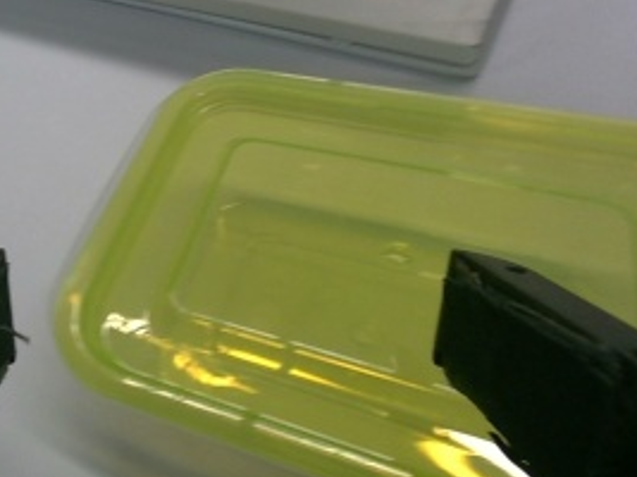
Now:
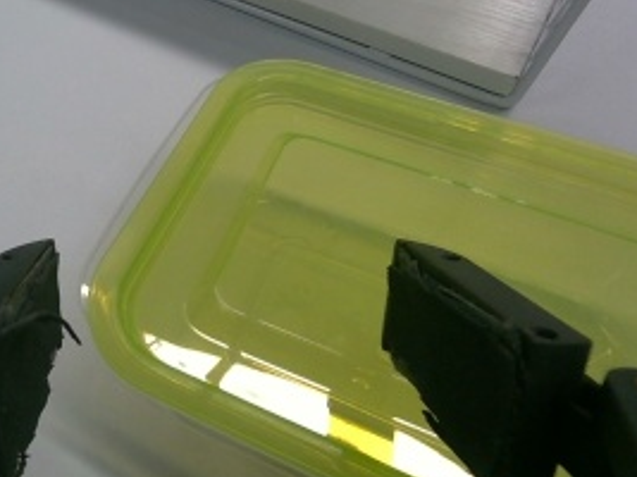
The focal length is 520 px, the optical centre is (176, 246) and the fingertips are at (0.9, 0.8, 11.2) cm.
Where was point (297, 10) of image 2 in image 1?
[256, 14]
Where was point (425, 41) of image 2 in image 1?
[382, 24]
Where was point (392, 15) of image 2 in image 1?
[348, 4]
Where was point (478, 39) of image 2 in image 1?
[434, 14]
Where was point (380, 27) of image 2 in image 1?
[337, 18]
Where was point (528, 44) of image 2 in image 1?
[486, 11]
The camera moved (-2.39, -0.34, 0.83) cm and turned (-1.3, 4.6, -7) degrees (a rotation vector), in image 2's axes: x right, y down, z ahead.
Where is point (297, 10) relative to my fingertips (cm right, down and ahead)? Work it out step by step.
Same point in image 1: (256, 14)
Lens distortion: small
With the camera's turn undone = (256, 14) rotated by (1.3, -4.6, 7) degrees = (243, 11)
Shift in x = 243 - 297 = -54 px
Pixels from centre = 243 - 176 = 67 px
Depth = (focal length * move right - pixels from centre * move ahead) / shift = (520 * (-2.39) - 67 * 0.83) / (-54) = (-1242.8 - 55.61) / (-54) = -1298.41 / (-54) = 24.0 cm
Right of the camera = (x - centre x) * depth / focal length = (297 - 176) * 24.0 / 520 = 5.6 cm
Down from the camera = (y - centre y) * depth / focal length = (10 - 246) * 24.0 / 520 = -10.9 cm
Offset = (right, down, depth) - fingertips = (5.6, -10.9, 24.0) - (0.9, 0.8, 11.2) = (4.7, -11.7, 12.8) cm
If I closed now, would that point be between the fingertips? no
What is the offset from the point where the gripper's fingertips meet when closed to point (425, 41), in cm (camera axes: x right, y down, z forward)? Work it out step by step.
Same point in image 1: (382, 24)
Lens distortion: small
With the camera's turn undone = (382, 24) rotated by (1.3, -4.6, 7) degrees = (362, 41)
Shift in x = 362 - 425 = -63 px
Pixels from centre = 362 - 176 = 186 px
Depth = (focal length * move right - pixels from centre * move ahead) / shift = (520 * (-2.39) - 186 * 0.83) / (-63) = (-1242.8 - 154.38) / (-63) = -1397.18 / (-63) = 22.2 cm
Right of the camera = (x - centre x) * depth / focal length = (425 - 176) * 22.2 / 520 = 10.6 cm
Down from the camera = (y - centre y) * depth / focal length = (41 - 246) * 22.2 / 520 = -8.8 cm
Offset = (right, down, depth) - fingertips = (10.6, -8.8, 22.2) - (0.9, 0.8, 11.2) = (9.7, -9.6, 11.0) cm
If I closed now, would that point be between the fingertips? no
